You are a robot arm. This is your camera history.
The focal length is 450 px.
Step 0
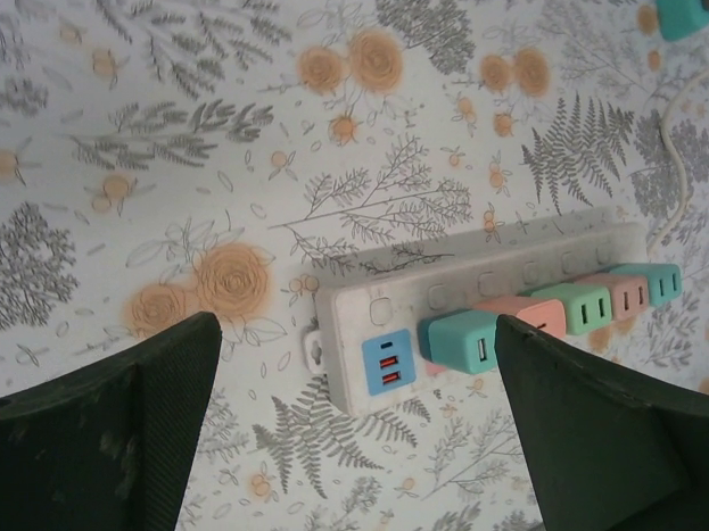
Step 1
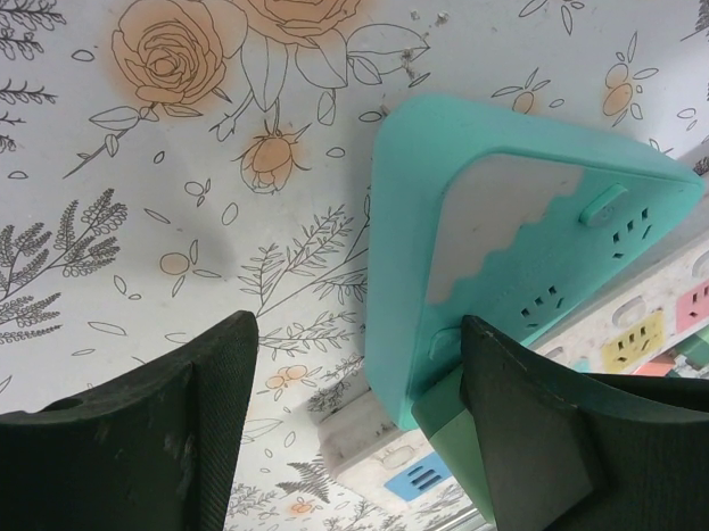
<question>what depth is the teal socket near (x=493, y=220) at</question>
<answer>Roughly 11.9 cm from the viewpoint.</answer>
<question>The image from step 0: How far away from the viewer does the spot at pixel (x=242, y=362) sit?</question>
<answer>Depth: 25.9 cm.</answer>
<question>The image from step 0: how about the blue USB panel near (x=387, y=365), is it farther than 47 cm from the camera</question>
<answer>no</answer>
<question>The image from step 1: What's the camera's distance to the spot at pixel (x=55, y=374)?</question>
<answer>The camera is 15.9 cm from the spot at pixel (x=55, y=374).</answer>
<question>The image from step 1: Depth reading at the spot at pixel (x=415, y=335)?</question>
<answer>Roughly 14.1 cm.</answer>
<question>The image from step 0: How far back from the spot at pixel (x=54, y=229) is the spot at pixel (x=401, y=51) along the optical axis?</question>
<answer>Roughly 8.9 cm.</answer>
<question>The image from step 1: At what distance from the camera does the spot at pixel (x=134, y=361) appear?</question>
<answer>Maybe 16.7 cm.</answer>
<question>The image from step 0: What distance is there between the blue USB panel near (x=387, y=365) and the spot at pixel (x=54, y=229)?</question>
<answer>It's about 19.2 cm.</answer>
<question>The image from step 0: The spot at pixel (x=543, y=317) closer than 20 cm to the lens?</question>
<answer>no</answer>
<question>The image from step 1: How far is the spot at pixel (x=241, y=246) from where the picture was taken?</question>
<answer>15.4 cm from the camera.</answer>
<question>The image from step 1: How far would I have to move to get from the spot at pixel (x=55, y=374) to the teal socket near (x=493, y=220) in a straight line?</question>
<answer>Approximately 15.9 cm.</answer>
